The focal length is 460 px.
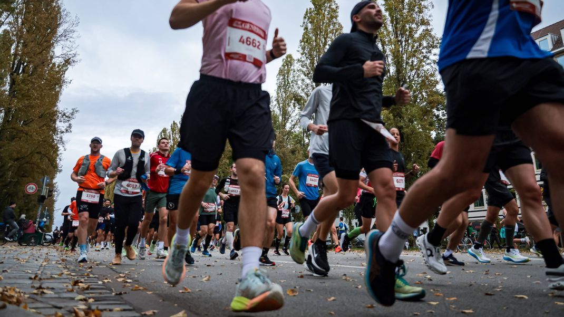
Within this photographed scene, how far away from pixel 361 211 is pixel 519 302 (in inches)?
251

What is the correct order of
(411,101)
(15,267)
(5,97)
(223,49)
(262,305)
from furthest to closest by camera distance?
1. (411,101)
2. (5,97)
3. (15,267)
4. (223,49)
5. (262,305)

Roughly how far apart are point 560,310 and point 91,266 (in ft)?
20.3

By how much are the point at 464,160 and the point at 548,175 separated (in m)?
0.62

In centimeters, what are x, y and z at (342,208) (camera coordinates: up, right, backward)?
(-46, 56, -426)

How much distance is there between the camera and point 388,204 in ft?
12.0

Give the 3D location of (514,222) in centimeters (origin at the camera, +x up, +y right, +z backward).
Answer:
(-97, 349, -694)

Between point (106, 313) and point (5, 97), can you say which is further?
point (5, 97)

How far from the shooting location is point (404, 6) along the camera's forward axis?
2597cm

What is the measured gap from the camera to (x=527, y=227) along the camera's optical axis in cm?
407

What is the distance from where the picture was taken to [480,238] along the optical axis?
7312mm

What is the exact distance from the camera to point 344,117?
3893 millimetres

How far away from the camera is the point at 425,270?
568 centimetres

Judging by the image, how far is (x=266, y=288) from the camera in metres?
2.30

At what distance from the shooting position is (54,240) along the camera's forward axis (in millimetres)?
37906

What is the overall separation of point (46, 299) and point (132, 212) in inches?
185

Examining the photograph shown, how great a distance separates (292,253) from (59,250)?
15518 millimetres

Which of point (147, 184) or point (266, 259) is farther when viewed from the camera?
point (147, 184)

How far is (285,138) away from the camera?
3809 cm

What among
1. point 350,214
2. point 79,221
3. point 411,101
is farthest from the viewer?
point 350,214

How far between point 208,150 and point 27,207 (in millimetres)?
41014

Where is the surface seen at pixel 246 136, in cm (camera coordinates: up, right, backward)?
(14, -22, -293)

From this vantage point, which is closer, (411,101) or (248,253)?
(248,253)
